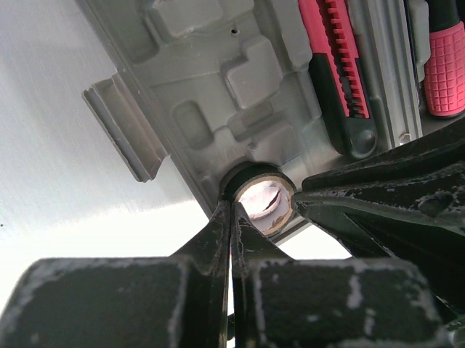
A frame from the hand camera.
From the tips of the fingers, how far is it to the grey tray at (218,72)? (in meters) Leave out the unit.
0.069
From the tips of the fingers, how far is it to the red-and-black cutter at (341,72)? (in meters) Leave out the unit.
0.094
